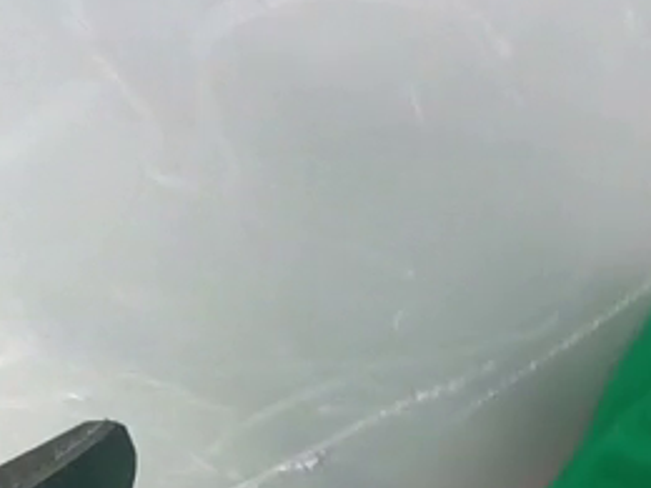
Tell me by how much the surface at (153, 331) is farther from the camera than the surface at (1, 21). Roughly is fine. 5 centimeters
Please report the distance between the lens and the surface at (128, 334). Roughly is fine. 21 centimeters
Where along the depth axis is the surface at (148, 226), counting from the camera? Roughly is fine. 20 centimeters
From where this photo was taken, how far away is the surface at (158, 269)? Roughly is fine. 20 centimeters
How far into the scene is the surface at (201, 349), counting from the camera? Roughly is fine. 22 centimeters
